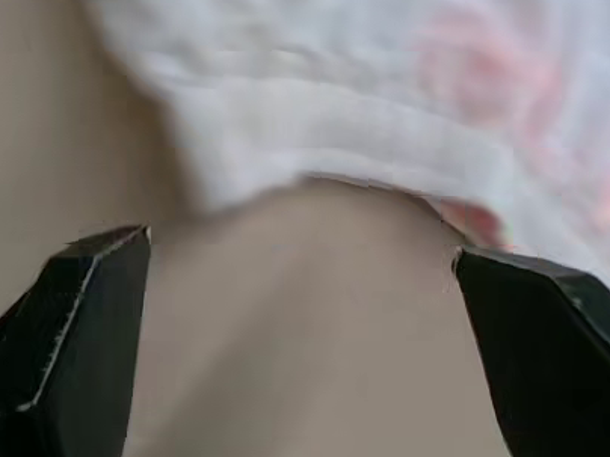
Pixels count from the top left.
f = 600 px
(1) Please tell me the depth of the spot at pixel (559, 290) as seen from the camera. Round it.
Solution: Around 7 centimeters.
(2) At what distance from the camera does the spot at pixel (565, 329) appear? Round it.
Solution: Around 7 centimeters.
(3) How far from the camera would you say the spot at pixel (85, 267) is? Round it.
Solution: Around 7 centimeters.
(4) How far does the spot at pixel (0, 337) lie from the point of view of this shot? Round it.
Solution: Around 6 centimeters.
